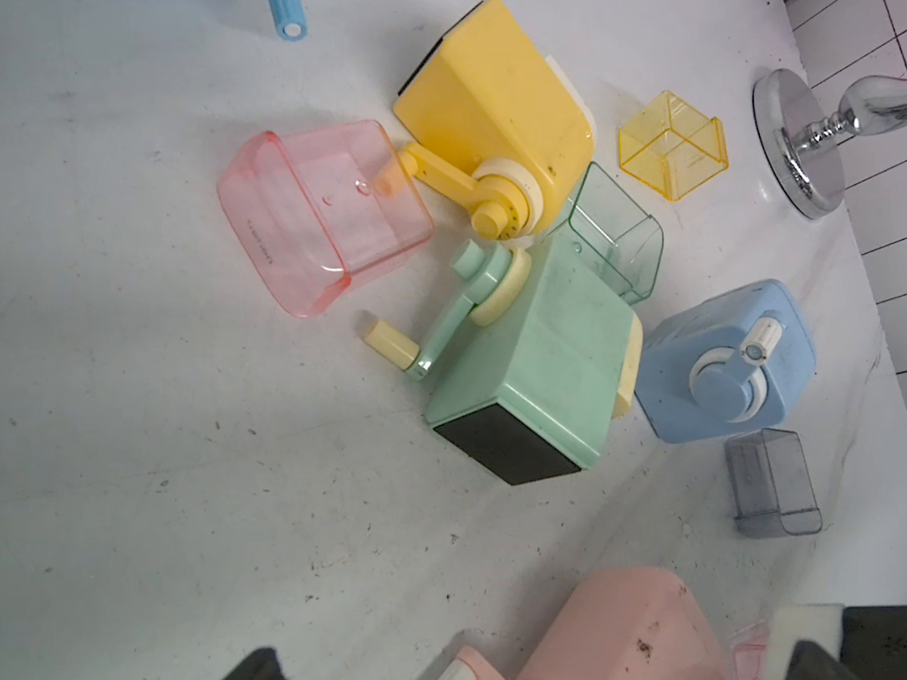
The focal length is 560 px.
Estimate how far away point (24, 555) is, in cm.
14.2
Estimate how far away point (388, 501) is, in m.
0.210
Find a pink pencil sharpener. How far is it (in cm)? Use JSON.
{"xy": [325, 212], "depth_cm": 18.8}
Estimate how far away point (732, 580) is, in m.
0.345
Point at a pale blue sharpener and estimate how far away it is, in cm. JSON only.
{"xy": [721, 383], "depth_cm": 26.8}
